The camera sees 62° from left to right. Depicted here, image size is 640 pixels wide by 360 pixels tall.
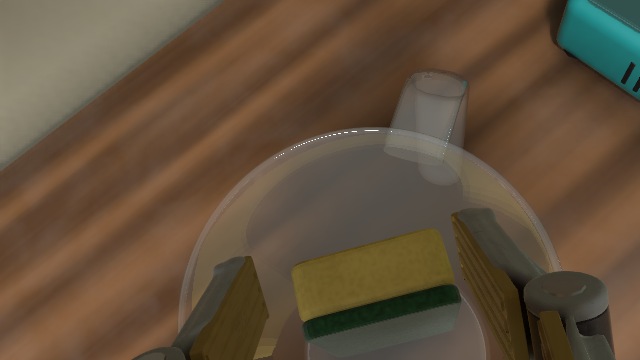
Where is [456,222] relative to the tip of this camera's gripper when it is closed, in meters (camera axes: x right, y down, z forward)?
(0.032, -0.021, 0.003)

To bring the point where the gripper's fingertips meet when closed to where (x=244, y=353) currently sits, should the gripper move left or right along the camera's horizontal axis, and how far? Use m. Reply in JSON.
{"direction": "left", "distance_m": 0.034}

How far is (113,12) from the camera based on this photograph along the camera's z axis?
0.377 m

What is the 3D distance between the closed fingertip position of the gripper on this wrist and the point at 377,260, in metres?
0.048

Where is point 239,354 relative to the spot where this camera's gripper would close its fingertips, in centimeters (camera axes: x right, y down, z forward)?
(-3.5, 1.6, -1.5)

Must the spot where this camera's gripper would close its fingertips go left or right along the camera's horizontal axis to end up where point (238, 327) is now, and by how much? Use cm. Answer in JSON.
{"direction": "left", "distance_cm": 3.6}

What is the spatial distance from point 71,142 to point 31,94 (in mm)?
43

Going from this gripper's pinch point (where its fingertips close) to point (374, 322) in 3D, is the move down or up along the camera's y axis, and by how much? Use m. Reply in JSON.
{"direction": "down", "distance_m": 0.021}

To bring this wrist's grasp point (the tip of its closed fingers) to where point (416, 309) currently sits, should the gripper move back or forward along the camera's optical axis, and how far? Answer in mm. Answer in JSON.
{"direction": "forward", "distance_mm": 36}

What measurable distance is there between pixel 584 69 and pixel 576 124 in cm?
4.1

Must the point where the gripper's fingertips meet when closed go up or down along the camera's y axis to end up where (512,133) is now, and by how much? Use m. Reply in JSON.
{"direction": "up", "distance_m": 0.063}

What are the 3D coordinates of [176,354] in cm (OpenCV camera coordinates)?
(-3.5, 4.3, 13.0)

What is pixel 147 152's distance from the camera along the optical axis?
0.381 meters

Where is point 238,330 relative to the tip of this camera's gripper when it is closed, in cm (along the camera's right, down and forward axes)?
(-3.6, 1.0, -1.2)

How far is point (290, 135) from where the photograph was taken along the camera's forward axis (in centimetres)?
36.3

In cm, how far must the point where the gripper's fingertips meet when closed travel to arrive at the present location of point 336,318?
4.6

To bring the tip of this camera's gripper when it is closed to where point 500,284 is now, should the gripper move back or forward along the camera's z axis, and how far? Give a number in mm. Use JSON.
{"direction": "back", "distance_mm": 42}

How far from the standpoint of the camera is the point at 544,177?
316 millimetres

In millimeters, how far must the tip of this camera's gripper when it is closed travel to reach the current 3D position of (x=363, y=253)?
49
